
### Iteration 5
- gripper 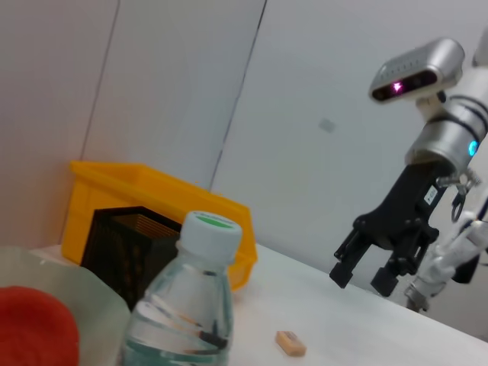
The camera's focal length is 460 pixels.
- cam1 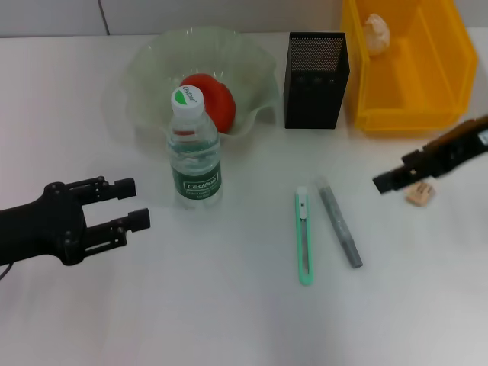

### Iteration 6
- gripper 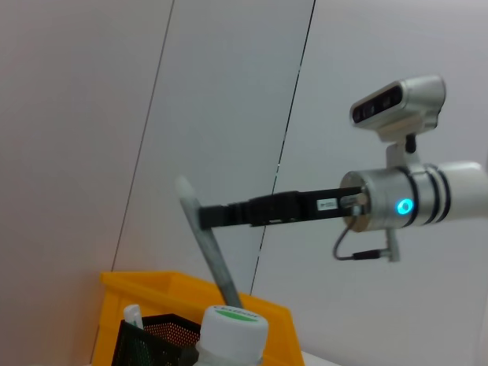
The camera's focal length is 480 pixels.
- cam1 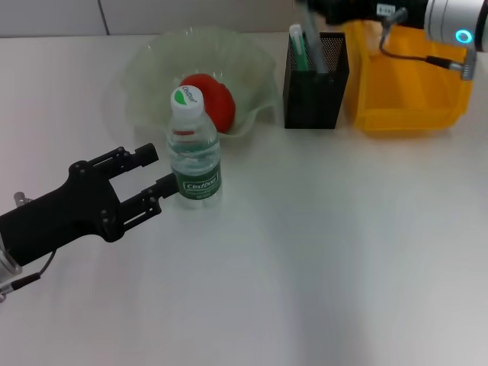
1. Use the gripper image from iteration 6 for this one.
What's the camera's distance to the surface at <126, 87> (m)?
~0.568 metres.
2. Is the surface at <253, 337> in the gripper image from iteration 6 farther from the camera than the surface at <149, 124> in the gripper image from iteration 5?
No.
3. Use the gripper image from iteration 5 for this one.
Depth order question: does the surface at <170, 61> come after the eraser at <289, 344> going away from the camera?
Yes.
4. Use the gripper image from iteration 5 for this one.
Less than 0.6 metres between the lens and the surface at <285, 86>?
No.
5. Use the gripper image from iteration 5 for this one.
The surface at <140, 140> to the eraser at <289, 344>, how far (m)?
~0.370 metres.
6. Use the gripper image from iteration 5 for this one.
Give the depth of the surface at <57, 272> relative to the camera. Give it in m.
~0.427 metres.
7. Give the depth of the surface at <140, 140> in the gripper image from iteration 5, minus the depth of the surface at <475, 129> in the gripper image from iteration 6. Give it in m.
-0.125 metres.
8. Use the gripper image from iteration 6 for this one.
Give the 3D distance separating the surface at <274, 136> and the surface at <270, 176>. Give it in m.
~0.076 metres.
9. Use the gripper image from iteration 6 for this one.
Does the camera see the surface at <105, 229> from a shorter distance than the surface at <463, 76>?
Yes.
